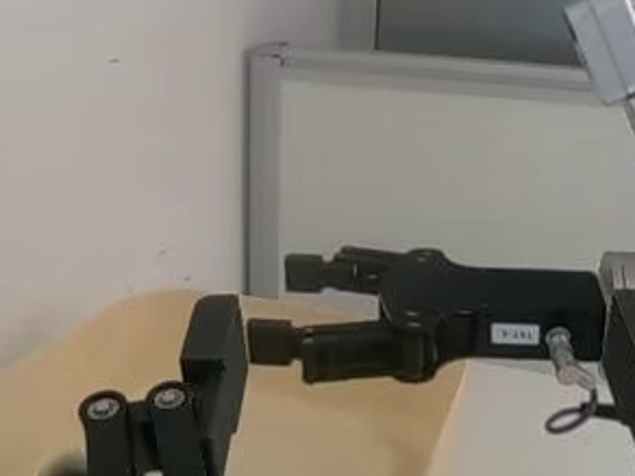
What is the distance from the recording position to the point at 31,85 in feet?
1.798

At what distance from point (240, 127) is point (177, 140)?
10.9 centimetres

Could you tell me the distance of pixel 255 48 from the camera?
798 mm

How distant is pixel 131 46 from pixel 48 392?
0.246 m

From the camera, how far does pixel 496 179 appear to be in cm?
76.6

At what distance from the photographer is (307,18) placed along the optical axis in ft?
2.973

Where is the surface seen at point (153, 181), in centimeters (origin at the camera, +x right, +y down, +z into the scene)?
(-12.8, -4.5, 69.7)

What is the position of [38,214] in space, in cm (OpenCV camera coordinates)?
(-17.9, -1.6, 57.9)

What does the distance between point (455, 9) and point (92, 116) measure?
1.599 feet

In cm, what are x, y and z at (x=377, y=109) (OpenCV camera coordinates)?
(5.5, -11.6, 77.6)

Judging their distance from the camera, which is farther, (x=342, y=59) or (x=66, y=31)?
(x=342, y=59)

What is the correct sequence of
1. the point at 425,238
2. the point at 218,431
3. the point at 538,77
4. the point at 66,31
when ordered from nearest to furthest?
the point at 218,431 → the point at 66,31 → the point at 538,77 → the point at 425,238

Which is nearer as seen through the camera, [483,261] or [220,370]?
[220,370]

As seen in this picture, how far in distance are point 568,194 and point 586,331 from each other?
0.443 meters

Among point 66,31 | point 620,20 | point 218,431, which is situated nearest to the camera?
point 218,431

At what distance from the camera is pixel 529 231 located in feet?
2.538

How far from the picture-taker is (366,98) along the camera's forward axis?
2.540ft

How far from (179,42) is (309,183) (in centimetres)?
19.9

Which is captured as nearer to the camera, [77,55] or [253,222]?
[77,55]

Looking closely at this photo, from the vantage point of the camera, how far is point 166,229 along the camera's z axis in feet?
2.394

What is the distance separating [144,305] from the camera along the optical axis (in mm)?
648

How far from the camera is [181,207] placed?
0.744 metres

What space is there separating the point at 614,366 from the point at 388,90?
0.616 metres
